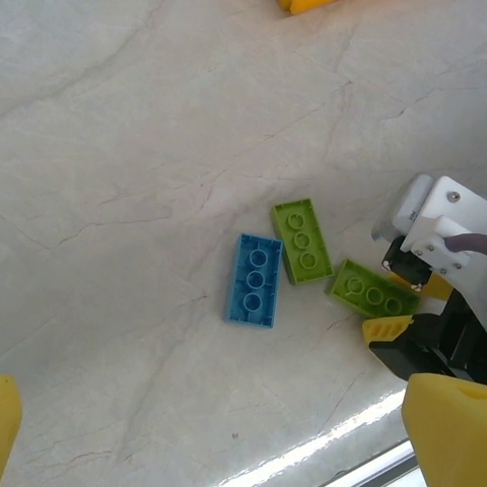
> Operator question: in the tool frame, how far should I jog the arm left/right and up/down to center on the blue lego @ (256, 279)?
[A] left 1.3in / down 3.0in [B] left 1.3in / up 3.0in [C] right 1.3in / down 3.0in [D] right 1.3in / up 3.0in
[C]
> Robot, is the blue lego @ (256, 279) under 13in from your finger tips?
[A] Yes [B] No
[A]
